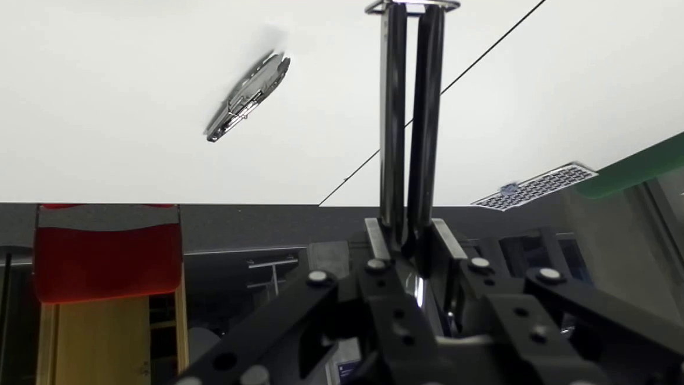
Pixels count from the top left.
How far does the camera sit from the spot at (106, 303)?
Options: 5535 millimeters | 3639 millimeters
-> 3639 millimeters
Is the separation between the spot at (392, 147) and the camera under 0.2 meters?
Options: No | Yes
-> Yes
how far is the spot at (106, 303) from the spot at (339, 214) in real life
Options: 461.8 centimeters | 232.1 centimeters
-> 232.1 centimeters
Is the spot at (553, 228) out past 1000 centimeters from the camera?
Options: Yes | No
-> No
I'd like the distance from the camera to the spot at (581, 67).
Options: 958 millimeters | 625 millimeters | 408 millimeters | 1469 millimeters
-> 625 millimeters
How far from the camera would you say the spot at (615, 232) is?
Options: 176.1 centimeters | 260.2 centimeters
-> 176.1 centimeters
